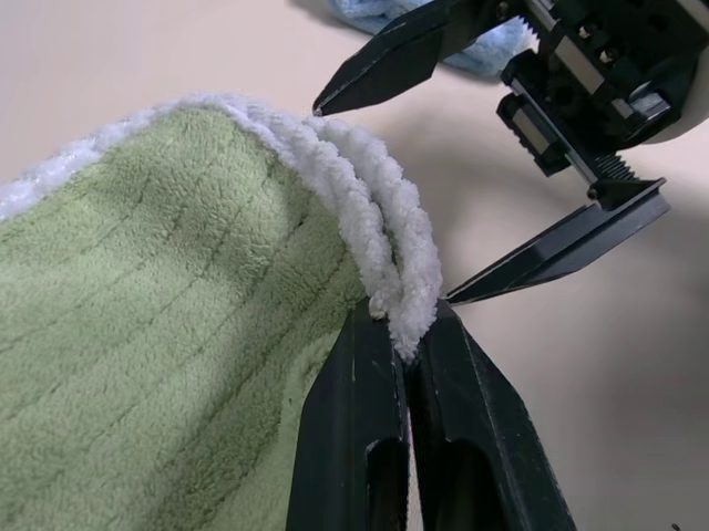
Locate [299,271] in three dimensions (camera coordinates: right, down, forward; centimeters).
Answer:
(-1.3, 0.1, 10.4)

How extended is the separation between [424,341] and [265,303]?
0.046 metres

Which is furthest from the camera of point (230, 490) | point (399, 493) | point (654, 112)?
point (654, 112)

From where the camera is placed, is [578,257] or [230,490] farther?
[578,257]

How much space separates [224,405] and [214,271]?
33 mm

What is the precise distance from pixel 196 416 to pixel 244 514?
0.022 meters

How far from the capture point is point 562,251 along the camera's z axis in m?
0.127

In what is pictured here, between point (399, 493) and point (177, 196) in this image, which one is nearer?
point (399, 493)

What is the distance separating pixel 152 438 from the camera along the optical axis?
3.51 inches

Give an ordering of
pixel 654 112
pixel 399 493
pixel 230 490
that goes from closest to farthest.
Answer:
pixel 399 493 < pixel 230 490 < pixel 654 112

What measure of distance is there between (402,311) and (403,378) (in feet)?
0.037

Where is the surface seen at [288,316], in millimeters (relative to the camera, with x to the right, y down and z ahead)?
(-16, 11, 102)

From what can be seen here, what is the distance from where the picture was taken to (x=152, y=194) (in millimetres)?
112

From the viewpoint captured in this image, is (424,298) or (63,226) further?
(63,226)

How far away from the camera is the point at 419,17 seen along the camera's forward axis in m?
0.145

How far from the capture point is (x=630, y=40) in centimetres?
11.8

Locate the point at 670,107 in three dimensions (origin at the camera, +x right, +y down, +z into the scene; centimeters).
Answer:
(8.9, -4.5, 12.1)

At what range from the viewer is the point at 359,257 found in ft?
0.289

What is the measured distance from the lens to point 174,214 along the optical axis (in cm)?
11.1

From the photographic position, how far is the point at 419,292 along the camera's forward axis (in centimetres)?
7.6

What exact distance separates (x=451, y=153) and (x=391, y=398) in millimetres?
216

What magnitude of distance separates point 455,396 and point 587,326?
161 mm

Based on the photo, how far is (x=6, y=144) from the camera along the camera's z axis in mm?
190
